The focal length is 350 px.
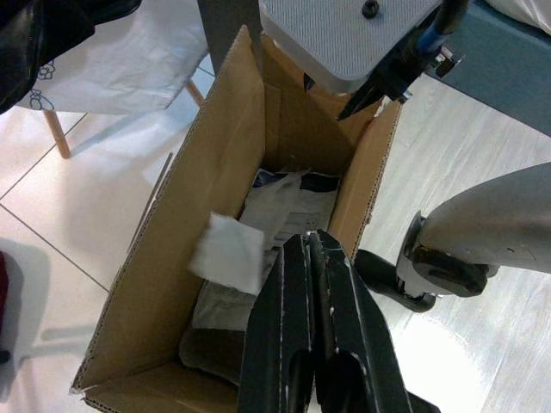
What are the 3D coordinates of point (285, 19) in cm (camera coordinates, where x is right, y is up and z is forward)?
(0.3, 6.7, 12.8)

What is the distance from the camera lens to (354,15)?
12.6 cm

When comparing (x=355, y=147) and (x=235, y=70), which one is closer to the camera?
(x=235, y=70)

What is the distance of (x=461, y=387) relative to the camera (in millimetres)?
618

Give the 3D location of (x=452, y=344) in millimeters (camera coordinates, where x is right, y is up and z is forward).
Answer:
(321, -259, 640)

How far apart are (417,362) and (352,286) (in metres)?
0.66

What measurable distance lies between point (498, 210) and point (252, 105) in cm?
33.3

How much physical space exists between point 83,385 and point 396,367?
31.9cm

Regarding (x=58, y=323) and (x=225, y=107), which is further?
(x=58, y=323)

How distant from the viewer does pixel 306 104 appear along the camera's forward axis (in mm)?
499

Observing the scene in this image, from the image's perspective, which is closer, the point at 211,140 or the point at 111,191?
the point at 211,140

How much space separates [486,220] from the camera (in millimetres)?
272

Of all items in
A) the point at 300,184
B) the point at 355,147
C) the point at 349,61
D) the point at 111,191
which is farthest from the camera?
the point at 111,191

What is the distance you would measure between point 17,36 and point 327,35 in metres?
0.40

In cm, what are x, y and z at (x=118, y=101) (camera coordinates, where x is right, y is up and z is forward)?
(-27.0, 17.3, 59.2)

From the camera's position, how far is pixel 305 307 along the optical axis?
0.235 ft

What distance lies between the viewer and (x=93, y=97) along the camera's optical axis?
552 millimetres

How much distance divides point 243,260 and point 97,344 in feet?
0.82

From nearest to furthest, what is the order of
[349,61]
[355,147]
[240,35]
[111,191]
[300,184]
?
[349,61] < [240,35] < [355,147] < [300,184] < [111,191]

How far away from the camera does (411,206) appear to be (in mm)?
730

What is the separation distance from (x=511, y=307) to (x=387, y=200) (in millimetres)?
306

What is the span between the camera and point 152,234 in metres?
0.34

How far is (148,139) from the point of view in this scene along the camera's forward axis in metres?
0.82
